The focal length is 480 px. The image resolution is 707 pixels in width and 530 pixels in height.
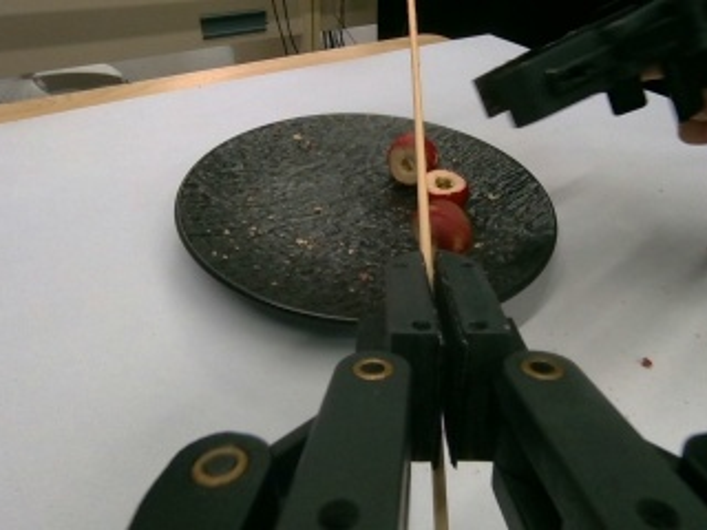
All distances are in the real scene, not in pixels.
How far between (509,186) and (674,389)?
0.472ft

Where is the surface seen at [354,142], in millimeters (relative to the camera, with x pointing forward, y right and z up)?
(334, 1, 85)

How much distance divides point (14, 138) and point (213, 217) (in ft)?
0.667

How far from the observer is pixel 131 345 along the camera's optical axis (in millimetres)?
213

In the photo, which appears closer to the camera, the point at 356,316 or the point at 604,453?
the point at 604,453

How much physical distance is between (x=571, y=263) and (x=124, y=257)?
0.244m

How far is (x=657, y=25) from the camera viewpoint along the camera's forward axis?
16.5 centimetres

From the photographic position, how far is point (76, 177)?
1.031 feet

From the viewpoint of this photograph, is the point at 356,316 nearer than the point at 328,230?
Yes

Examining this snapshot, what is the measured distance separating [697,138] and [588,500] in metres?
0.255

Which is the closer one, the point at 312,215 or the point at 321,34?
the point at 312,215

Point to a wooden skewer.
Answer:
(416,122)

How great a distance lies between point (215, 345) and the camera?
214mm

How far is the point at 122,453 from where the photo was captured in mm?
175

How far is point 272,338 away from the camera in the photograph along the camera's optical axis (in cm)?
21.7

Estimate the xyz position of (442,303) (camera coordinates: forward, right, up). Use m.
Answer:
(0.091, 0.017, -0.007)

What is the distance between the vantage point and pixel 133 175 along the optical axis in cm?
31.9

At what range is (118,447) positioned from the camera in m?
0.177
